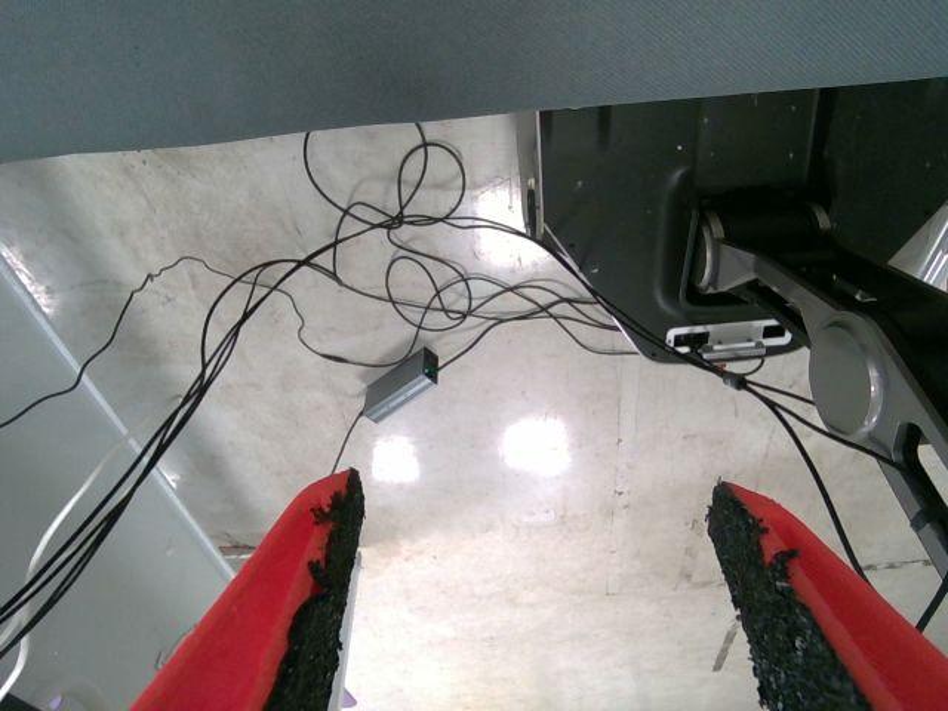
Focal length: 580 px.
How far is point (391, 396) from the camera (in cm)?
135.4
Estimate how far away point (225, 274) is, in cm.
122.9
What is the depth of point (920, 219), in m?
0.86
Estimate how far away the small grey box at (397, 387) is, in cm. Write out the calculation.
Real span ≈ 22.0 cm
Opposite edges: (362, 412), (437, 360)
Span in the image = √((437 - 362)² + (412 - 360)²) = 91 px
Depth = focal length × real span / span in the image = 580 × 22.0 / 91 = 140.2 cm
